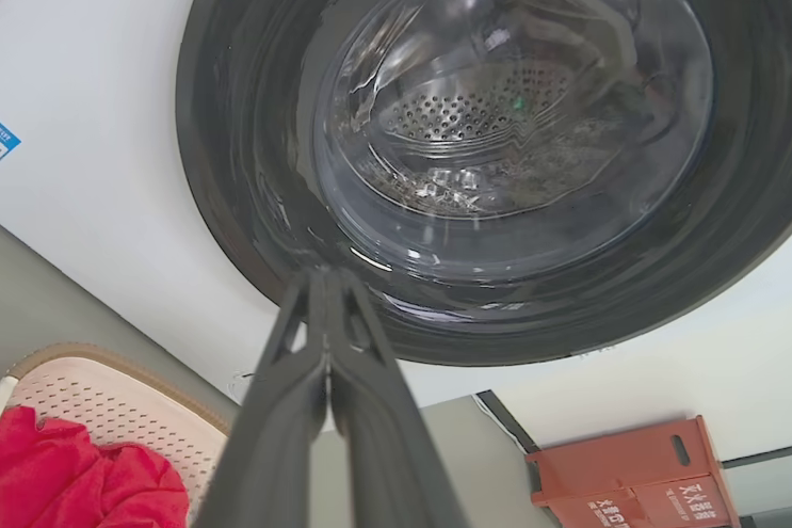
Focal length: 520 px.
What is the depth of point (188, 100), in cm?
35.8
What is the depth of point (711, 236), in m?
0.396
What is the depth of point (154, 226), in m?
0.468
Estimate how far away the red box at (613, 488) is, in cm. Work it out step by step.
Real size ≈ 43.9 cm
Opposite edges: (532, 501), (721, 472)
Size in the image = √((721 - 532)² + (501 - 472)²) = 191 px
Distance from the camera = focal length × real size / size in the image = 520 × 43.9 / 191 = 119.5 cm
